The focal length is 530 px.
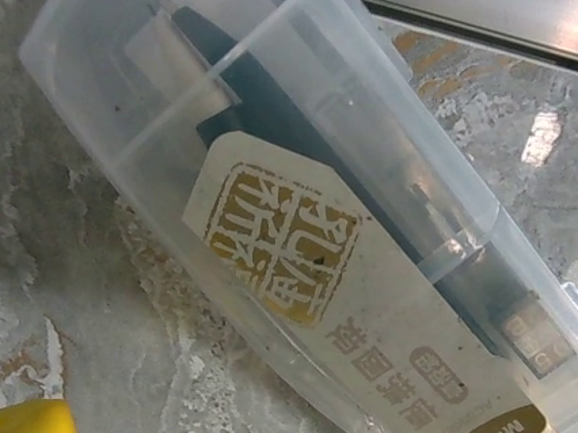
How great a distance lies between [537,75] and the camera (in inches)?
3.41

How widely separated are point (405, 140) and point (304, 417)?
0.07m

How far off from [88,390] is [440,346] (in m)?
0.07

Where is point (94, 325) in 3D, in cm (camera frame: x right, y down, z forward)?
(-3.9, 2.2, 10.8)

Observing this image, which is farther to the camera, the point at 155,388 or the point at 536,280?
the point at 155,388

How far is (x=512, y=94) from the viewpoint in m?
0.09

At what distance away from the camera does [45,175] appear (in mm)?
99

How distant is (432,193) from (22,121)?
0.234ft

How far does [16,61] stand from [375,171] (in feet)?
0.21

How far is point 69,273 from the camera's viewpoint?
0.345 feet

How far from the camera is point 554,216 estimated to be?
94 mm

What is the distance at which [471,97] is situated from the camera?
0.290ft

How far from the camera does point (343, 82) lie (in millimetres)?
77

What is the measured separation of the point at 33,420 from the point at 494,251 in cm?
7.7

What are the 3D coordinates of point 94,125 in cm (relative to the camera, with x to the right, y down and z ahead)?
(-3.1, -1.4, 8.7)

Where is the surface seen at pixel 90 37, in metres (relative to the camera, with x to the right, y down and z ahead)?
(-0.030, -0.027, 0.083)

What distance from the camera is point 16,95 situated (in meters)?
0.10

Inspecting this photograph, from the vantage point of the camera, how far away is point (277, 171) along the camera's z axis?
7.7 cm

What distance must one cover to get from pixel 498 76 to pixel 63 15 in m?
0.07

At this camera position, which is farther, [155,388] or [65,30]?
[155,388]

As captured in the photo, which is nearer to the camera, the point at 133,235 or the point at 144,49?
the point at 144,49
